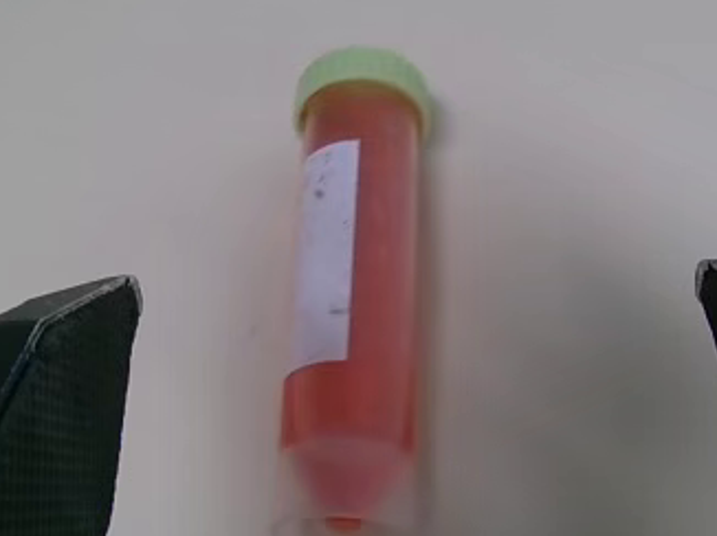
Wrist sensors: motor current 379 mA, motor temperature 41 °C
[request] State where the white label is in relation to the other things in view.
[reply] The white label is on the side of the tube, below its green cap.
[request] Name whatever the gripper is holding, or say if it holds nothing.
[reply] Nothing; the jaws are open
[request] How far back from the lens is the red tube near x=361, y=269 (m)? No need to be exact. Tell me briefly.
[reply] Estimated at 0.17 metres.
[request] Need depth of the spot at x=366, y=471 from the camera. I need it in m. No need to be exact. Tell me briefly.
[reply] Roughly 0.15 metres.
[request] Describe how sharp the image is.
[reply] Slightly blurry and soft
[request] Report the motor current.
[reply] 379 mA
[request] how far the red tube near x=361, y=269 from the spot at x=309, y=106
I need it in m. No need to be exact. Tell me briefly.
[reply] About 0.05 metres apart.
